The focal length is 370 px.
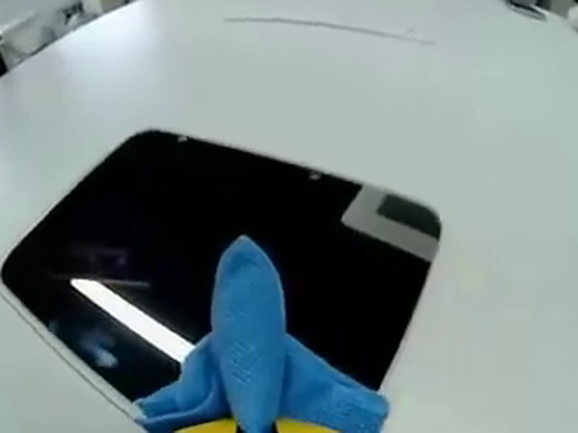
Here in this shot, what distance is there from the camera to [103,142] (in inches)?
10.93

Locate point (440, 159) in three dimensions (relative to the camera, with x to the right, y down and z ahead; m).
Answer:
(0.101, -0.039, 0.229)

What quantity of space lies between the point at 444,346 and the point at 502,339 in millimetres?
31

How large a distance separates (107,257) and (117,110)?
0.194 metres

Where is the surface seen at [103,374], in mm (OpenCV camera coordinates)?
(-79, 68, 135)

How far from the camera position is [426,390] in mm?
130

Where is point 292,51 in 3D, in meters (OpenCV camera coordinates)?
(0.008, -0.179, 0.373)

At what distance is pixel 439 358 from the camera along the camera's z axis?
139 millimetres

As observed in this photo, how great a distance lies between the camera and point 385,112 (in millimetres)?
272

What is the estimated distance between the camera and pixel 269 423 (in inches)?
3.75

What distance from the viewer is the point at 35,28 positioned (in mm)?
3542

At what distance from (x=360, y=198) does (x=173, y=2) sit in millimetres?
720

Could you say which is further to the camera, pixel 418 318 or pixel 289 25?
pixel 289 25

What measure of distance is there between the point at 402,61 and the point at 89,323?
1.167 ft

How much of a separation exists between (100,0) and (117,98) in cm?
441.2

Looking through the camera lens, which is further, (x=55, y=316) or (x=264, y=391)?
(x=55, y=316)

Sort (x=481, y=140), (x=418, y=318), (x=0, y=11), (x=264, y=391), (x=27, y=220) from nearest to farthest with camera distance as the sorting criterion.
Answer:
(x=264, y=391)
(x=418, y=318)
(x=27, y=220)
(x=481, y=140)
(x=0, y=11)

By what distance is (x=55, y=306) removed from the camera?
16.1cm

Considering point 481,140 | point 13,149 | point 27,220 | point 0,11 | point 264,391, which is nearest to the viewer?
point 264,391

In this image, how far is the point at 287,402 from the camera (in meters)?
0.106

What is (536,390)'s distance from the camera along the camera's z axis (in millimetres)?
123

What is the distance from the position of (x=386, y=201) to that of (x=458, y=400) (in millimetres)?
108
